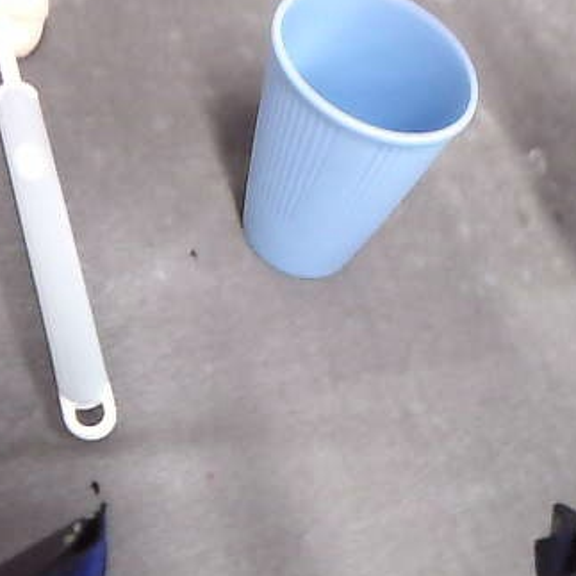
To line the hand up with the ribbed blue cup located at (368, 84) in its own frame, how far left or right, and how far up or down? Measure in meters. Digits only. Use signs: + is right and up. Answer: [0.02, 0.07]
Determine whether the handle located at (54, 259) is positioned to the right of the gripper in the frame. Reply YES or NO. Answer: NO
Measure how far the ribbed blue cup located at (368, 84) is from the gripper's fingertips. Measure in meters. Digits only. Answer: 0.27
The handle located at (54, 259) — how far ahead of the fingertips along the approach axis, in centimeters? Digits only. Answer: 20
